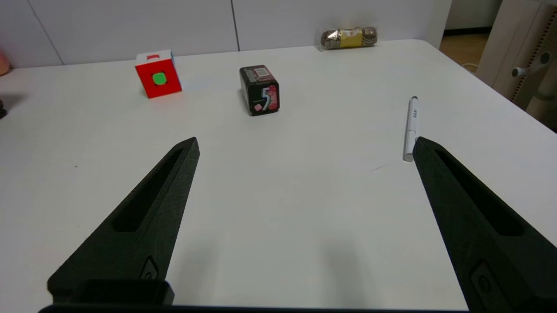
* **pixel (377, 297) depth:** 21 centimetres
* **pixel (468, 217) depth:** 9 centimetres
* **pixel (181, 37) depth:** 63 centimetres
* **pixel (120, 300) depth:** 6 centimetres
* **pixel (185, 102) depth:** 48 centimetres
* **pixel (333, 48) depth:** 63 centimetres
